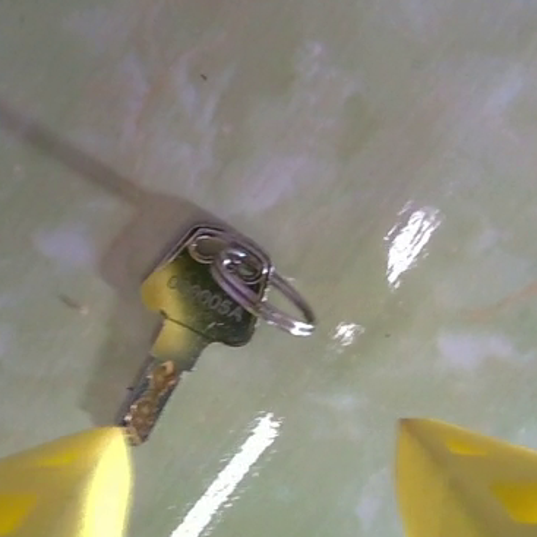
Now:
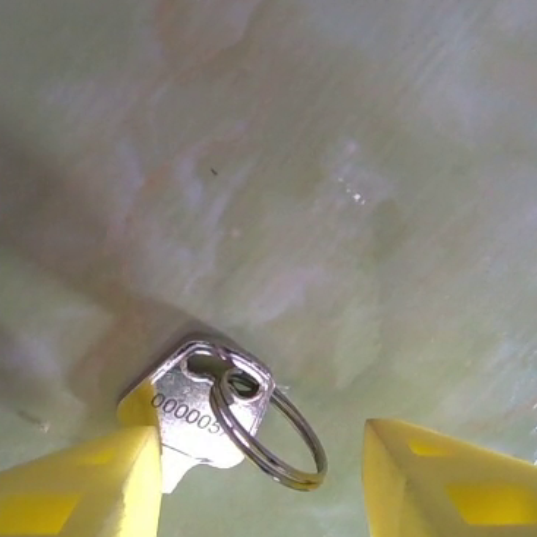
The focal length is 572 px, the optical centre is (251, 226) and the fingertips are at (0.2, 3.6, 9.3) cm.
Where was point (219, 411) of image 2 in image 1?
[226, 289]
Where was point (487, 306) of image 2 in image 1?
[464, 192]
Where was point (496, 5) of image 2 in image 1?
out of view
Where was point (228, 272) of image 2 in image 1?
[224, 166]
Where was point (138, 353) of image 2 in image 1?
[155, 241]
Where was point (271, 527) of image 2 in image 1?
[289, 412]
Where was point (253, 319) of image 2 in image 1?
[250, 208]
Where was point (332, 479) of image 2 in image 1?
[341, 367]
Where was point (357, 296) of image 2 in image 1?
[340, 184]
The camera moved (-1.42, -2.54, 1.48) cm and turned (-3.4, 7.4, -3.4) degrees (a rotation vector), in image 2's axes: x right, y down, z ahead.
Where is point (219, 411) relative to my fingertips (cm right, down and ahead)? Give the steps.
Match in image 1: (226, 289)
Lens distortion: small
Corrected for the turn = (226, 289) rotated by (3.4, -7.4, 3.4) degrees = (149, 252)
Parallax in y = 252 - 411 = -159 px
Pixels from centre = 252 - 226 = 26 px
Depth = (focal length * move down - pixels from centre * move ahead) / parallax = (572 * (-2.54) - 26 * 1.48) / (-159) = (-1452.88 - 38.48) / (-159) = -1491.36 / (-159) = 9.4 cm
Right of the camera = (x - centre x) * depth / focal length = (219 - 251) * 9.4 / 572 = -0.5 cm
Down from the camera = (y - centre y) * depth / focal length = (411 - 226) * 9.4 / 572 = 3.0 cm
Offset = (right, down, depth) - fingertips = (-0.5, 3.0, 9.4) - (0.2, 3.6, 9.3) = (-0.7, -0.6, 0.1) cm
If I closed now, would that point be between the fingertips? yes
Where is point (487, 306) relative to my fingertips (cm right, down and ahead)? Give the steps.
Match in image 1: (464, 192)
Lens distortion: small
Corrected for the turn = (464, 192) rotated by (3.4, -7.4, 3.4) degrees = (387, 170)
Parallax in y = 170 - 306 = -136 px
Pixels from centre = 170 - 226 = -56 px
Depth = (focal length * move down - pixels from centre * move ahead) / parallax = (572 * (-2.54) - (-56) * 1.48) / (-136) = (-1452.88 - (-82.88)) / (-136) = -1370 / (-136) = 10.1 cm
Right of the camera = (x - centre x) * depth / focal length = (487 - 251) * 10.1 / 572 = 4.2 cm
Down from the camera = (y - centre y) * depth / focal length = (306 - 226) * 10.1 / 572 = 1.4 cm
Offset = (right, down, depth) - fingertips = (4.2, 1.4, 10.1) - (0.2, 3.6, 9.3) = (4.0, -2.2, 0.8) cm
If I closed now, would that point be between the fingertips? no
